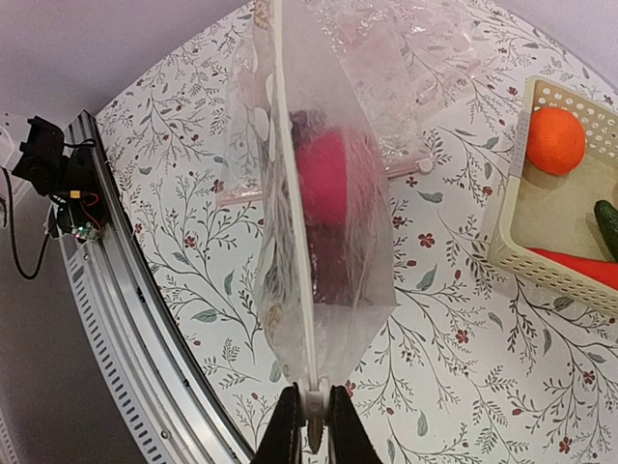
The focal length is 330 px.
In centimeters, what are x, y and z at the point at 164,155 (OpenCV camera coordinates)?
(-21.2, -10.9, 44.0)

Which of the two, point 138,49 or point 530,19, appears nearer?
point 530,19

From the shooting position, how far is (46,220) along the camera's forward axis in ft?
1.51

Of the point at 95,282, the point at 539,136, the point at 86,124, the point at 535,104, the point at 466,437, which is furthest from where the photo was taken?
the point at 86,124

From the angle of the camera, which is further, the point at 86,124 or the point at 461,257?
the point at 86,124

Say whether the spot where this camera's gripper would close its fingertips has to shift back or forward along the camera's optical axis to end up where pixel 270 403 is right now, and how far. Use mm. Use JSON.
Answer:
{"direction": "forward", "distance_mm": 207}

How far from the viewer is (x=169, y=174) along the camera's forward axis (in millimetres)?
424

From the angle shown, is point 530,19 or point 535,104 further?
point 530,19

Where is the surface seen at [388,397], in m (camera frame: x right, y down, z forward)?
(0.075, 0.160, 0.281)

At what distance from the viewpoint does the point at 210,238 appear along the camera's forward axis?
1.235ft

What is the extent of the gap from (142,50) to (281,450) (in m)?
0.71

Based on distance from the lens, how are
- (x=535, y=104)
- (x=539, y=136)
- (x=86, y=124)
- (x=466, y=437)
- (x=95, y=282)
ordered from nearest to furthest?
(x=466, y=437), (x=539, y=136), (x=535, y=104), (x=95, y=282), (x=86, y=124)

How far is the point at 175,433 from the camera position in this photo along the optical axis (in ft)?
0.99

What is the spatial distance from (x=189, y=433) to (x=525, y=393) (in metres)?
0.36

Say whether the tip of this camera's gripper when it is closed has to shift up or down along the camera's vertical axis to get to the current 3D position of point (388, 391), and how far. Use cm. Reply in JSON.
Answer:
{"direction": "down", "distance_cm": 10.2}

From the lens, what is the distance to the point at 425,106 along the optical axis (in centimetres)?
37.9

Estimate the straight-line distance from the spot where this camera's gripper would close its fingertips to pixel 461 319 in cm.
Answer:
24.9

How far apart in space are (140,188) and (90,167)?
0.433 feet

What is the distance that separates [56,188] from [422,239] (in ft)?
1.61

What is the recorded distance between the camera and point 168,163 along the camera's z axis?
0.43 metres

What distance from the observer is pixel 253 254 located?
358mm

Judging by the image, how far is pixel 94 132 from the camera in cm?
51.3

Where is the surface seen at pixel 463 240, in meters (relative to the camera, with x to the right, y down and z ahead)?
(0.159, 0.010, 0.317)

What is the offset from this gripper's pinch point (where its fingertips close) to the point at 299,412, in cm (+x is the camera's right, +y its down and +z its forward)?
(-0.4, -0.2, -1.2)

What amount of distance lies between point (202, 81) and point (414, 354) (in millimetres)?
492

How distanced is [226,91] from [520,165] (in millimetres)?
407

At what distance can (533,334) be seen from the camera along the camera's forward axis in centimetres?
26.8
